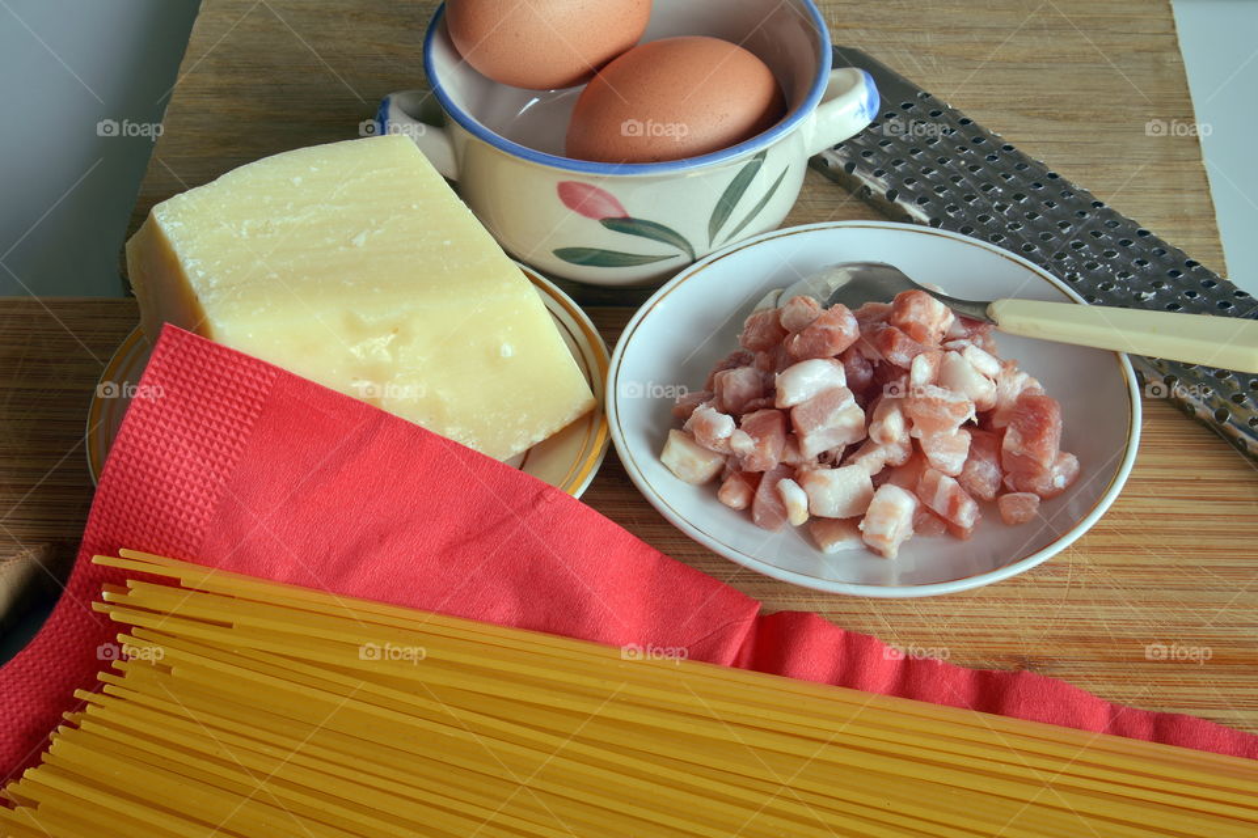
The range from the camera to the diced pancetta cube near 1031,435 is 0.442 m.
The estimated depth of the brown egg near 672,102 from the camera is 0.476 m.
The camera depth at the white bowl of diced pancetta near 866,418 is 0.455 m.
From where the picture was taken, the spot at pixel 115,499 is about 0.431 m away.
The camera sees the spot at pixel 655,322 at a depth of 0.490 m.
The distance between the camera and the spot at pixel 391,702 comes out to 0.402 m.
